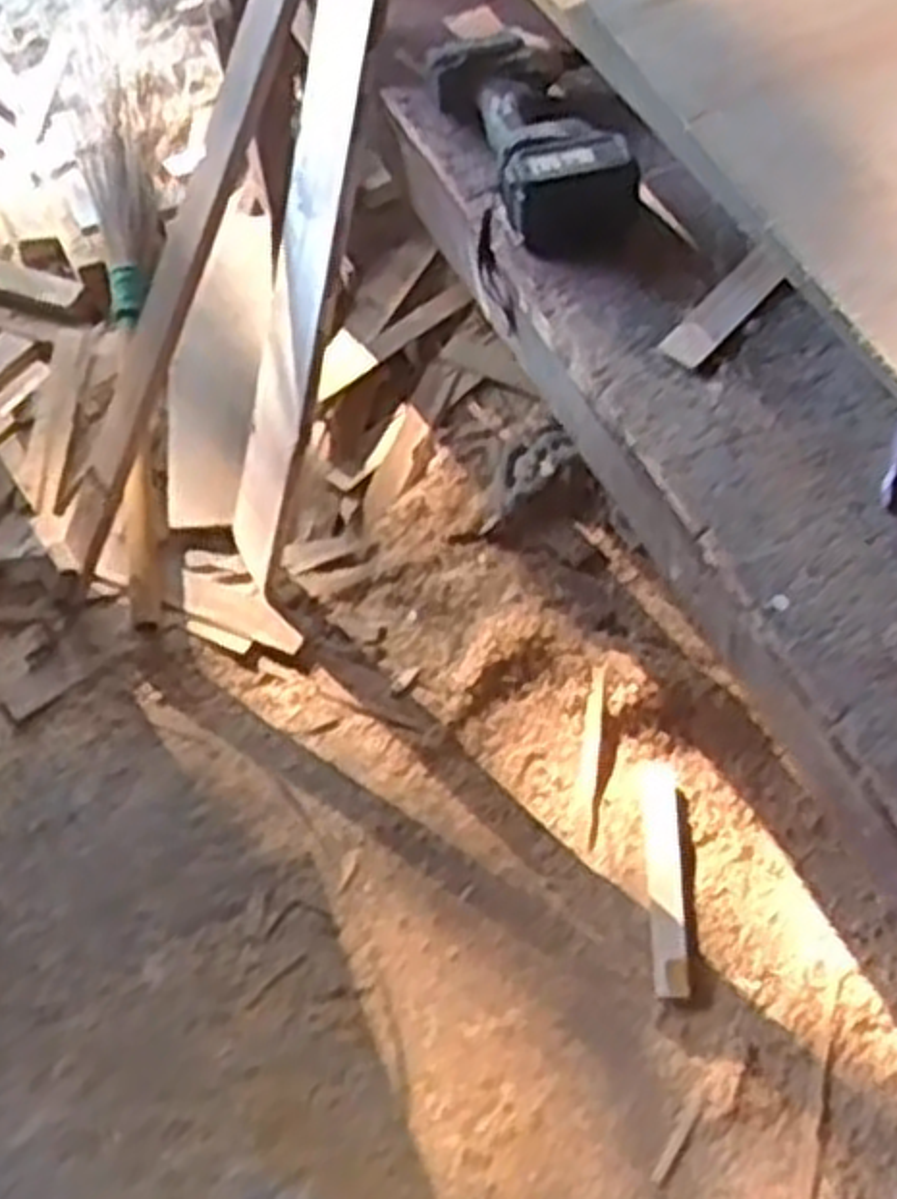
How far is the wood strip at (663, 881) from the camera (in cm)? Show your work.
Edges: (656, 762), (674, 1002)
Physical span ≈ 30.0 cm
Span in the image = sqrt((674 - 656)^2 + (1002 - 762)^2) = 241 px
Focal length ≈ 1340 px
Distance = focal length * physical span / span in the image = 1340 * 30.0 / 241 = 166.8 cm
